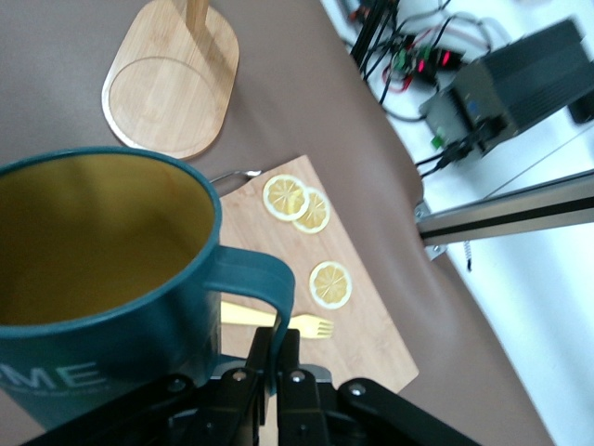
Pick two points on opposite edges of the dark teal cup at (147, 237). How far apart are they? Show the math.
Real span: about 8.0 cm
Edges: (147, 151), (147, 381)
Apparent span = 381 - 151 = 230 px
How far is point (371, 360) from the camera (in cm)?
45.8
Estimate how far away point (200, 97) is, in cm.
44.1
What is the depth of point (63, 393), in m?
0.100
